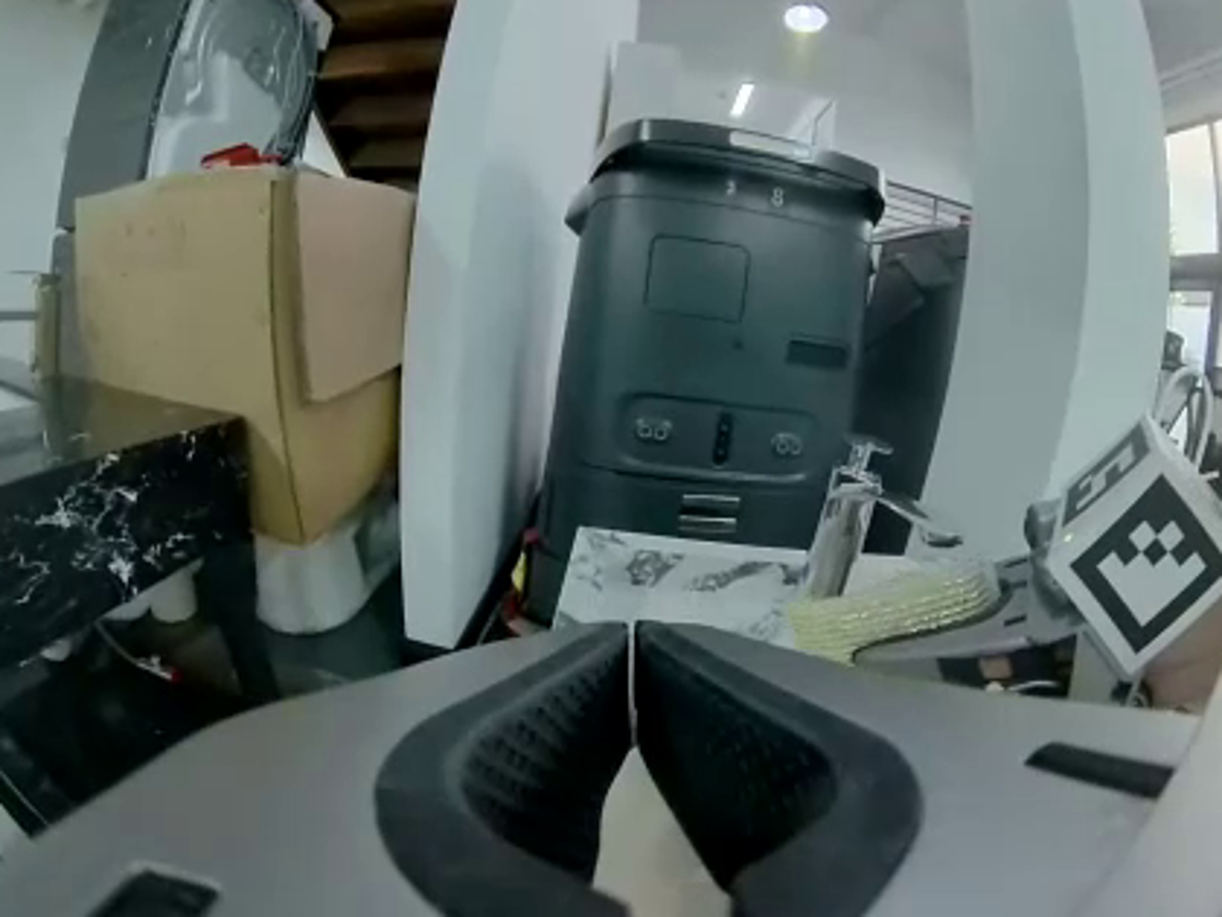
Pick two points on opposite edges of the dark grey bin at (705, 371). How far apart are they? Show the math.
Physical size: about 54.3 cm
Edge pixels: (560, 362), (858, 396)
Size in the image = sqrt((858 - 560)^2 + (396 - 362)^2) = 300 px
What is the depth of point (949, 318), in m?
0.803
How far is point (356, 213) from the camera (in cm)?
47.4
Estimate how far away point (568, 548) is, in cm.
79.2
